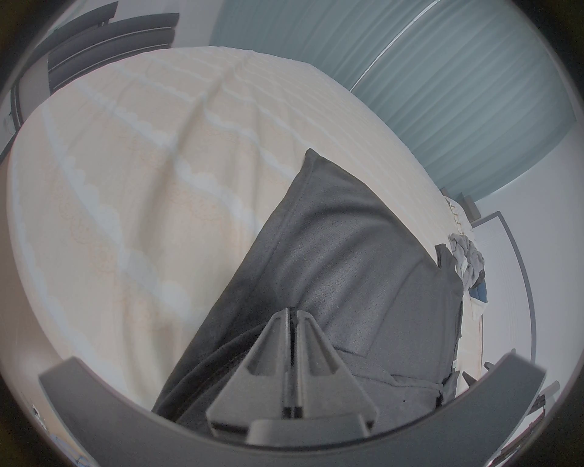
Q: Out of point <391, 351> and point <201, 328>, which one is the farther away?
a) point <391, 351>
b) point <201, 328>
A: a
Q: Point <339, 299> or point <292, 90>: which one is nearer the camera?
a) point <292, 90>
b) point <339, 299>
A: b
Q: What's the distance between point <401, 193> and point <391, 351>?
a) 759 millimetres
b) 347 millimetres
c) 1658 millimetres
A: b
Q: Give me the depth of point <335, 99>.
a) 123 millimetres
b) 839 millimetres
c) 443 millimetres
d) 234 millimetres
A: c
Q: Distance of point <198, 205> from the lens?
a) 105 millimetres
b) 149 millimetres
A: a
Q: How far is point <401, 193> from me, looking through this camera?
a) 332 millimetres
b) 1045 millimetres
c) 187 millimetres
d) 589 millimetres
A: a
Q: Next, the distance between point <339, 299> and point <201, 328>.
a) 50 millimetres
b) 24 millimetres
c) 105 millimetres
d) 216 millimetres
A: c
